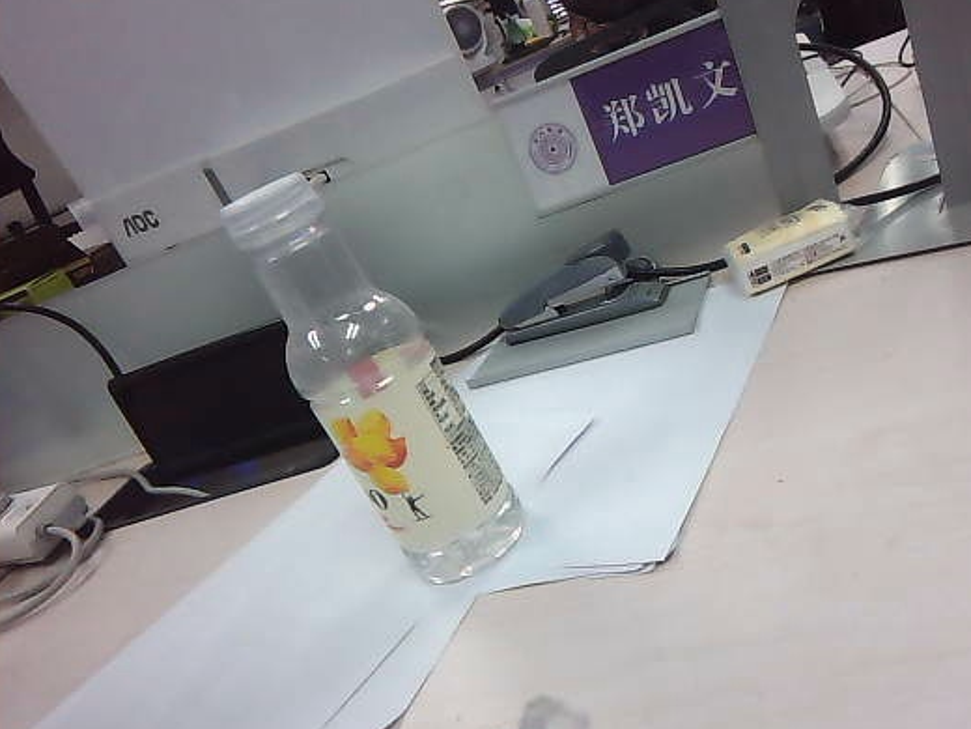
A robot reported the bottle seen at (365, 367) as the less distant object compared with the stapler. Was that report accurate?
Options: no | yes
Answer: yes
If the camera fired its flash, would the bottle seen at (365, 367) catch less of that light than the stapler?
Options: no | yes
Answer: no
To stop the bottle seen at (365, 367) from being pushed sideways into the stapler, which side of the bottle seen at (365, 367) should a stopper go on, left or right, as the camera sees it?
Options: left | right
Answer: right
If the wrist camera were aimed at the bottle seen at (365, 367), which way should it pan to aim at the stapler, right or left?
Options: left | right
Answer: right
